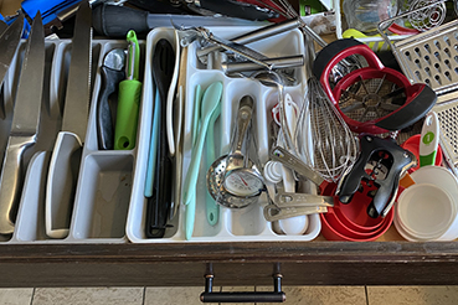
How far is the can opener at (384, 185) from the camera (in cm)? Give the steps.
Opposite edges: (400, 146), (367, 214)
Real size parallel to the image plane: about 10.5 cm
Apparent size = sqrt((400 - 367)^2 + (214 - 146)^2) = 76 px
Focal length: about 420 px
Distance = focal length * real size / apparent size = 420 * 10.5 / 76 = 58.0 cm
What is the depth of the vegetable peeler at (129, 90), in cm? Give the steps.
Opposite edges: (134, 30), (122, 149)
Real size parallel to the image plane: about 20.0 cm
Apparent size = sqrt((134 - 122)^2 + (149 - 30)^2) = 120 px
Distance = focal length * real size / apparent size = 420 * 20.0 / 120 = 70.0 cm
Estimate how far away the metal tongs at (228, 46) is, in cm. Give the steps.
Opposite edges: (173, 25), (297, 25)
Real size parallel to the image plane: about 21.1 cm
Apparent size = 297 - 173 = 124 px
Distance = focal length * real size / apparent size = 420 * 21.1 / 124 = 71.5 cm
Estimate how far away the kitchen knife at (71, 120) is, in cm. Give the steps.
Opposite edges: (89, 5), (49, 237)
Real size parallel to the image plane: about 37.6 cm
Apparent size = sqrt((89 - 49)^2 + (237 - 5)^2) = 235 px
Distance = focal length * real size / apparent size = 420 * 37.6 / 235 = 67.2 cm
